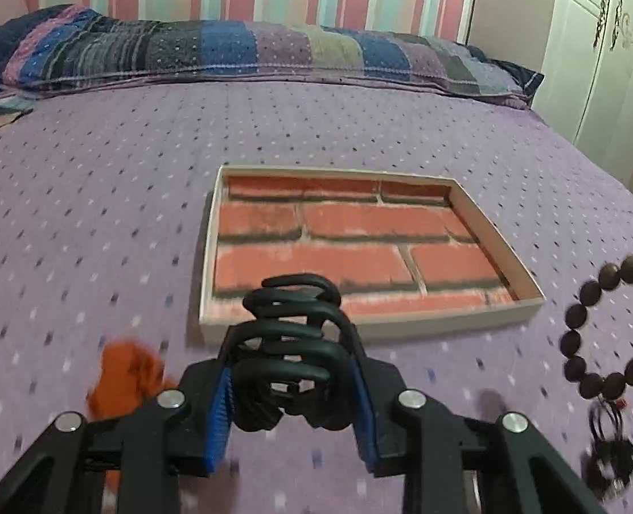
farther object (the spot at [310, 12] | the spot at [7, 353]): the spot at [310, 12]
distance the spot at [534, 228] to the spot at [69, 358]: 0.614 m
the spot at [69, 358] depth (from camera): 0.223 m
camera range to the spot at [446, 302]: 0.339 m
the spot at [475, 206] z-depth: 0.435 m
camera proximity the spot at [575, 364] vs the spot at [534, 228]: the spot at [575, 364]
